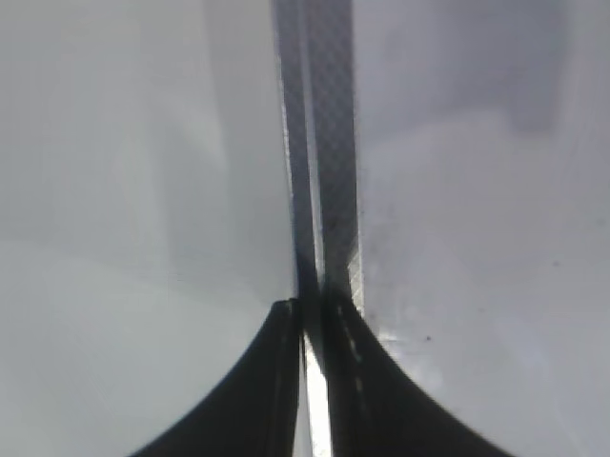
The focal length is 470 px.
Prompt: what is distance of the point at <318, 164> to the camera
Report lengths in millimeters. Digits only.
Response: 112

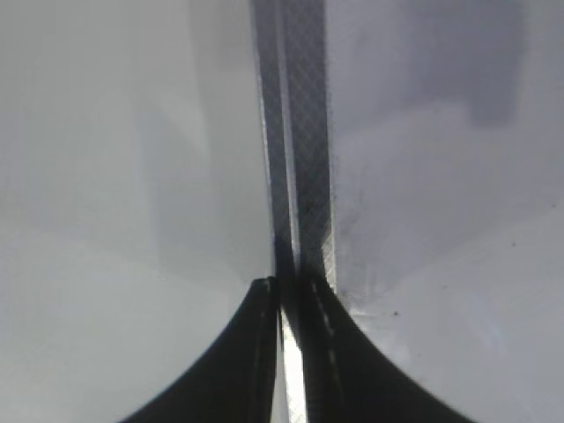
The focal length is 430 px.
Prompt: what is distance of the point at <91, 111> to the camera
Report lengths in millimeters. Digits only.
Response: 112

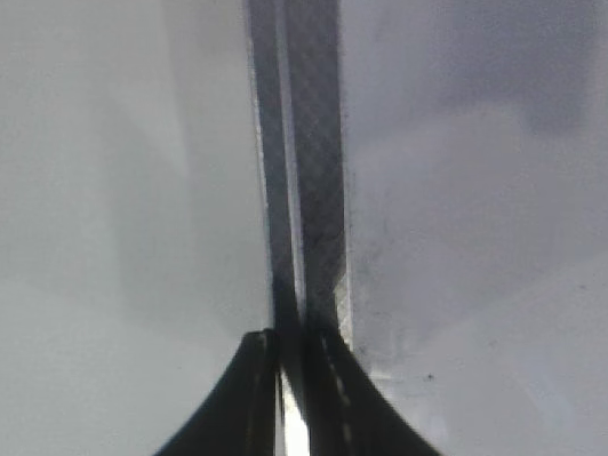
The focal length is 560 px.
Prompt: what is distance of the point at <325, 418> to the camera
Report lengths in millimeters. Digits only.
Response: 88

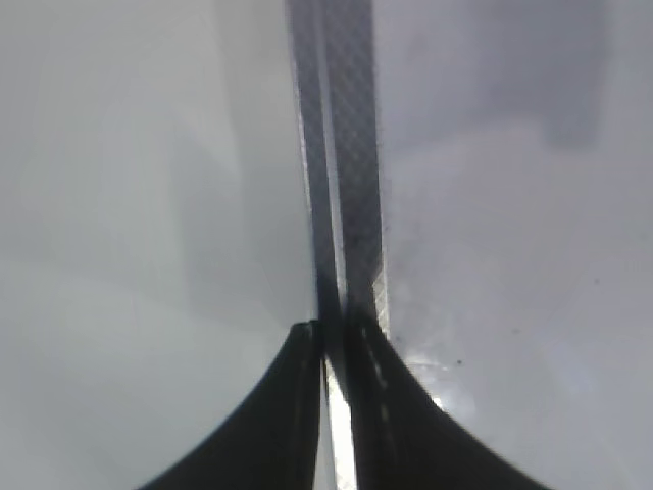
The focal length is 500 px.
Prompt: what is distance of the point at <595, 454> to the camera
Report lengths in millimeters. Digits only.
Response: 140

